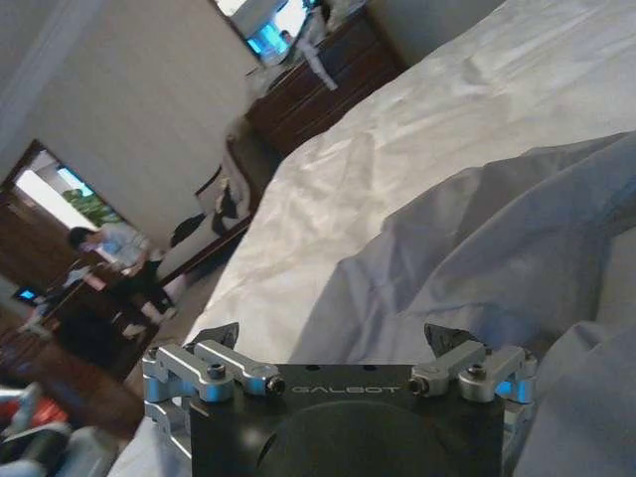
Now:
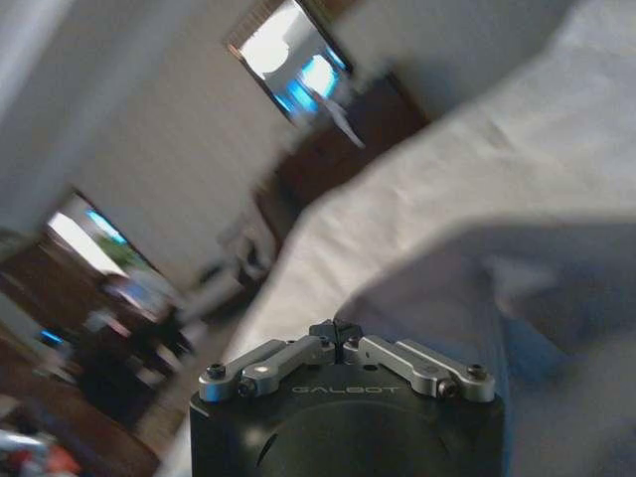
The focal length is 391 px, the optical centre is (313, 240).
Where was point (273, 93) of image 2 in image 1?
[244, 35]
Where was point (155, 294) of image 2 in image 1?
[129, 248]
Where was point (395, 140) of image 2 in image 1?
[370, 82]
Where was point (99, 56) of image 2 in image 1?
out of view
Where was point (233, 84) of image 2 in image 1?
[197, 23]
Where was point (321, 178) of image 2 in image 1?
[295, 124]
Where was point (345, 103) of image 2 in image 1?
[318, 41]
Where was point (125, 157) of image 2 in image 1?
[86, 105]
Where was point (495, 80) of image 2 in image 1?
[473, 17]
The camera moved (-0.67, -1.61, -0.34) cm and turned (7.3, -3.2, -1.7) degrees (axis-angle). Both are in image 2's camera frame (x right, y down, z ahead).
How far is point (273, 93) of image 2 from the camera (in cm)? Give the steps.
Match in image 1: (244, 35)
Lens distortion: small
With the camera's turn undone = (244, 35) rotated by (-7.3, 3.2, 1.7) degrees = (275, 95)
Shift in x = 275 - 273 = 2 px, too small to triangulate
Estimated depth: about 332.7 cm
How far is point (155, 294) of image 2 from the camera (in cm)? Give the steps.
Match in image 1: (129, 248)
Lens distortion: small
With the camera's turn undone = (129, 248) rotated by (-7.3, 3.2, 1.7) degrees = (153, 292)
Shift in x = 153 - 155 = -2 px, too small to triangulate
Estimated depth: about 371.1 cm
